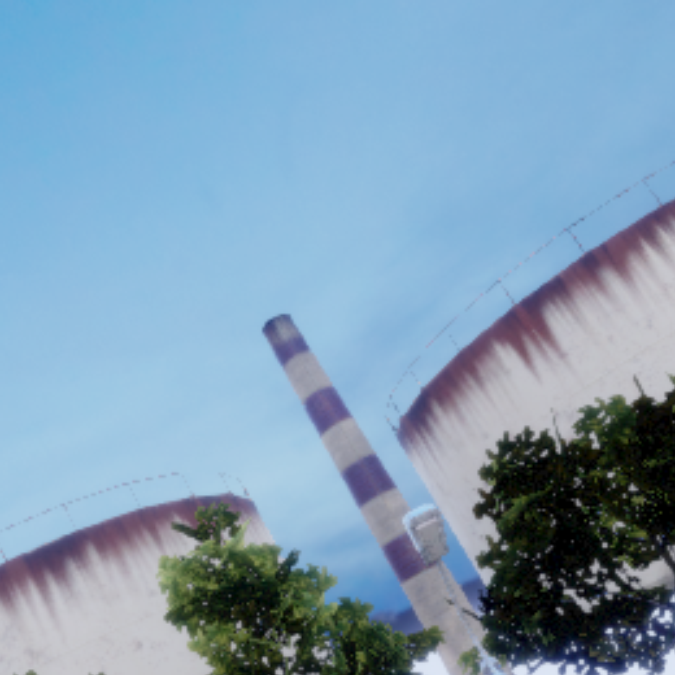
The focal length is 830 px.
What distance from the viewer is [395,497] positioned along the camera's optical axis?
72.9 meters

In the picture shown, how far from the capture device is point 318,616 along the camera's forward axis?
17.9 meters

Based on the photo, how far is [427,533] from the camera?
11.6m

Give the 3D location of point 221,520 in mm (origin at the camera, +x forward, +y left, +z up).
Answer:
(18525, 2684, -4283)

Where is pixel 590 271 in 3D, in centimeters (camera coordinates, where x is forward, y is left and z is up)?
(8605, -2245, 455)

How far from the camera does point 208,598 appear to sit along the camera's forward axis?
18474 millimetres

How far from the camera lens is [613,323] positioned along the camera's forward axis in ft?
277

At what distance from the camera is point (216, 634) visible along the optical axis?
16.6 m

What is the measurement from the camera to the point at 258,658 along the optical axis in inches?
661

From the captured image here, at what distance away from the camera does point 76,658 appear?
69.3 meters

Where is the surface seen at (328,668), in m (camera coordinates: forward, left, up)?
(17.16, 0.18, -7.24)

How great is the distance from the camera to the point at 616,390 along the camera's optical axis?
273ft
